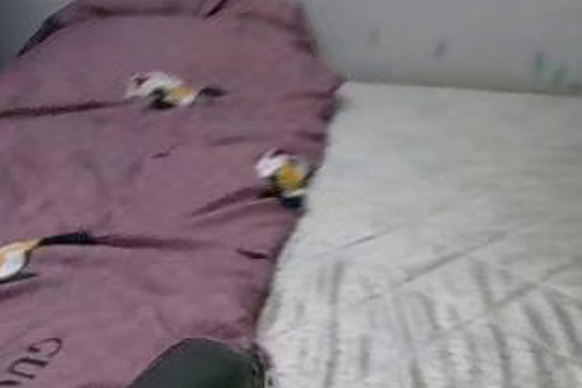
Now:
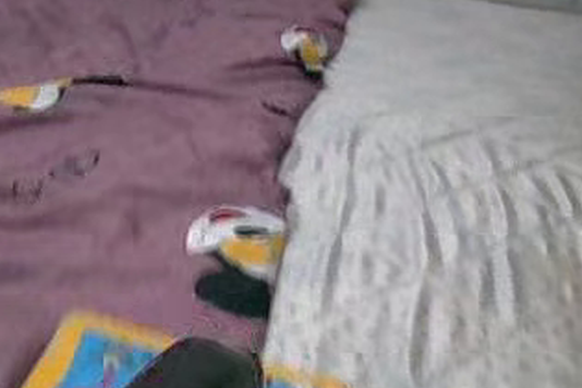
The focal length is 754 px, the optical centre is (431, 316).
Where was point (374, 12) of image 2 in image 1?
[355, 113]
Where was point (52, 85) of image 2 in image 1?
[17, 250]
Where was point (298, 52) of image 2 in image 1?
[275, 179]
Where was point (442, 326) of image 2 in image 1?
out of view
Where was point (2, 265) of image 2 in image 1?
out of view
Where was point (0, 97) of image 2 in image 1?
out of view
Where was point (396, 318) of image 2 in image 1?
out of view
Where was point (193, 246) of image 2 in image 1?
out of view
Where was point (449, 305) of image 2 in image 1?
out of view
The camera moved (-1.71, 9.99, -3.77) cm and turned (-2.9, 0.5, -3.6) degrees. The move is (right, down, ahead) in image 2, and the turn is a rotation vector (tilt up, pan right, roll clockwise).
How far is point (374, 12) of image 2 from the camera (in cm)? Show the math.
In image 1: (355, 113)
Lens distortion: small
Corrected for the turn = (355, 113) rotated by (2.9, -0.5, 3.6) degrees = (361, 67)
Disparity in y = 67 - 12 = 55 px
Pixels from centre = 67 - 316 = -249 px
Depth = (focal length · move down - pixels from centre · move ahead) / disparity = (754 · 9.99 - (-249) · (-3.77)) / 55 = (7532.46 - 938.73) / 55 = 6593.73 / 55 = 119.9 cm
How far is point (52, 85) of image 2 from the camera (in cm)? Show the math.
In image 1: (17, 250)
Lens distortion: small
Corrected for the turn = (17, 250) rotated by (2.9, -0.5, 3.6) degrees = (12, 184)
Disparity in y = 184 - 85 = 99 px
Pixels from centre = 184 - 316 = -132 px
Depth = (focal length · move down - pixels from centre · move ahead) / disparity = (754 · 9.99 - (-132) · (-3.77)) / 99 = (7532.46 - 497.64) / 99 = 7034.82 / 99 = 71.1 cm
